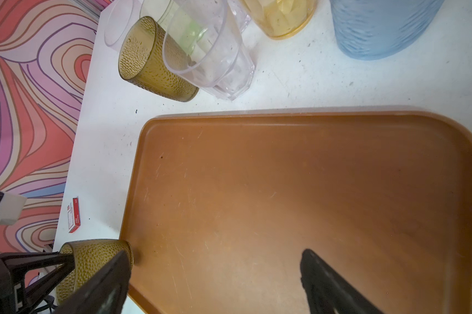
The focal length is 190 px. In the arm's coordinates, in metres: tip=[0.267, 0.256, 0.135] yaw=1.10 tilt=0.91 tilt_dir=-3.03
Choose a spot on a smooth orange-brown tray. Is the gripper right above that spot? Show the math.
Smooth orange-brown tray: at (363, 187)
Going straight down, the gripper lands at: (277, 231)
Gap right in the image ≈ 0.076 m
Gap up in the image ≈ 0.039 m
Image right, in the arm's axes = (cos(yaw), sin(yaw)) = (cos(1.10), sin(1.10)) = (0.454, 0.891)
Image up, in the arm's axes = (-sin(yaw), cos(yaw)) = (-0.891, 0.454)
Move = gap right × image right + gap up × image up = 0.076 × (0.454, 0.891) + 0.039 × (-0.891, 0.454) = (0.000, 0.085) m
New position = tip + move = (0.267, 0.256) + (0.000, 0.085) = (0.267, 0.341) m
Length of the move = √(0.000² + 0.085²) = 0.085 m
Lined up (within 0.02 m)? 0.085 ≥ 0.02, so no
